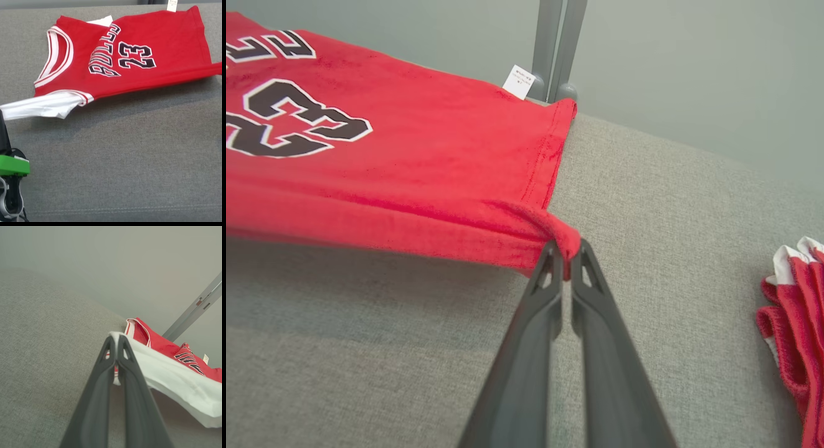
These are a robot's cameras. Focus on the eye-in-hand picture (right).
**Question:** Give the 3D distance separating pixel [440, 325] and the metal post at [545, 42]. Tell me briefly.
**Answer:** Best guess: 54.2 cm.

**Question:** How far away does the garment at [362, 149] sit from the point where this was shot? Tell me briefly.
**Answer:** Close to 21.1 cm.

**Question:** Pixel [373, 25] is how far from the camera? Answer in a sentence.
**Answer:** That's 61.7 cm.

